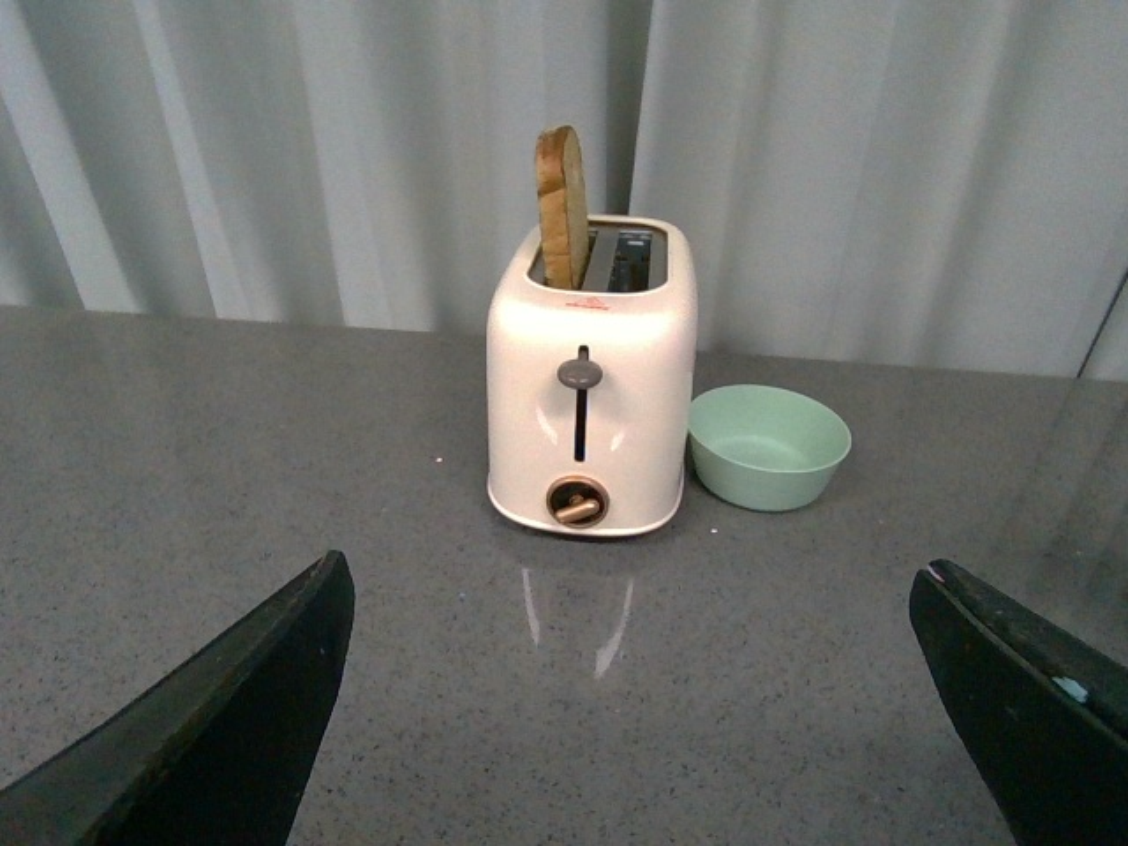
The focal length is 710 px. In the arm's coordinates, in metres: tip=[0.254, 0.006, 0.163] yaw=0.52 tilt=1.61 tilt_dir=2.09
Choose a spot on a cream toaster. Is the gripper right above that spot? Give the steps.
Cream toaster: pixel (589, 365)
Spot straight below the gripper: below the image
Offset right in the image: about 0.009 m
Offset up in the image: about 0.268 m
Image right, in the arm's axes = (cos(yaw), sin(yaw)) = (cos(0.52), sin(0.52)) = (0.868, 0.497)
Image up, in the arm's axes = (-sin(yaw), cos(yaw)) = (-0.497, 0.868)
Move = offset right * image right + offset up * image up = 0.009 * (0.868, 0.497) + 0.268 * (-0.497, 0.868) = (-0.125, 0.237) m
New position = tip + move = (0.254, 0.006) + (-0.125, 0.237) = (0.129, 0.243) m
Distance to move = sqrt((-0.125)^2 + 0.237^2) = 0.268 m
Lined up (within 0.02 m)? 0.268 >= 0.02, so no
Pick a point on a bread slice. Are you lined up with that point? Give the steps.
Bread slice: pixel (561, 198)
Spot straight below the gripper: below the image
Offset right in the image: about -0.008 m
Offset up in the image: about 0.348 m
Image right, in the arm's axes = (cos(yaw), sin(yaw)) = (cos(0.52), sin(0.52)) = (0.868, 0.497)
Image up, in the arm's axes = (-sin(yaw), cos(yaw)) = (-0.497, 0.868)
Move = offset right * image right + offset up * image up = -0.008 * (0.868, 0.497) + 0.348 * (-0.497, 0.868) = (-0.180, 0.298) m
New position = tip + move = (0.254, 0.006) + (-0.180, 0.298) = (0.074, 0.304) m
Distance to move = sqrt((-0.180)^2 + 0.298^2) = 0.348 m
Lined up (within 0.02 m)? 0.348 >= 0.02, so no
